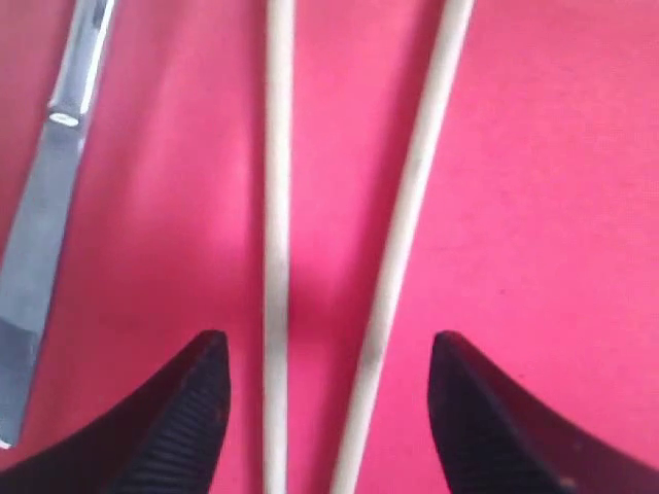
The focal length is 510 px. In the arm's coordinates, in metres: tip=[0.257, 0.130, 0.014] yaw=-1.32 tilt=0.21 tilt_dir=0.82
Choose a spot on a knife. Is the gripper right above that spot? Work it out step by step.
Knife: pixel (28, 268)
Spot straight below the gripper: (341, 332)
Error right in the picture ≈ -0.092 m
Error up in the picture ≈ 0.015 m
Picture right, in the arm's axes = (cos(yaw), sin(yaw)) = (cos(-1.32), sin(-1.32)) = (0.248, -0.969)
Picture up, in the arm's axes = (-sin(yaw), cos(yaw)) = (0.969, 0.248)
Move = error right × picture right + error up × picture up = -0.092 × (0.248, -0.969) + 0.015 × (0.969, 0.248) = (-0.008, 0.093) m
New position = tip + move = (0.257, 0.130) + (-0.008, 0.093) = (0.249, 0.223) m
Distance to move = √((-0.008)² + 0.093²) = 0.093 m
Lined up (within 0.02 m)? 0.093 ≥ 0.02, so no
